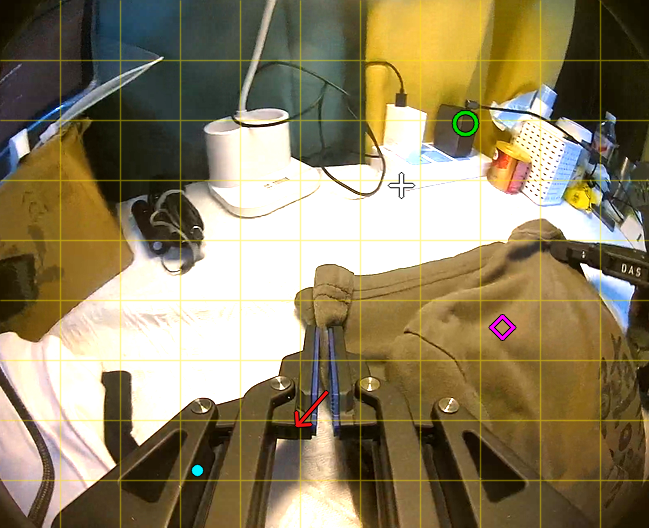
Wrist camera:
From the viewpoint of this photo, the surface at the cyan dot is 42 millimetres away.
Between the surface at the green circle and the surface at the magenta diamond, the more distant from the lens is the surface at the green circle.
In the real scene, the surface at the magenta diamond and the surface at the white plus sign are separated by 184 millimetres, point to point.
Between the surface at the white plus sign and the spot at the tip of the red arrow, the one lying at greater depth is the surface at the white plus sign.
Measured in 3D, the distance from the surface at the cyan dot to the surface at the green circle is 362 millimetres.
